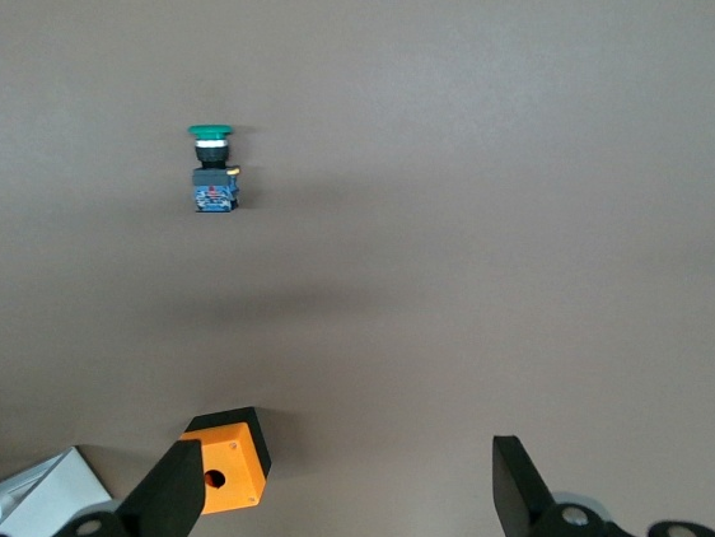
In the gripper frame, how far must I translate up or down so I'm aligned with the button seen at (214, 169), in meters? up by 0.114m
Looking at this frame, should the TCP go left to align with the orange cube seen at (232, 462)? yes
Is the button seen at (214, 169) leftward or rightward of the gripper? left
Ignoring left-right and up-down, how far ahead of the fingers along the gripper's pointing direction is the orange cube seen at (232, 462), in meters? 0.308m
What advance is still needed to bring the fingertips level with the button seen at (214, 169), in meters? 0.304m
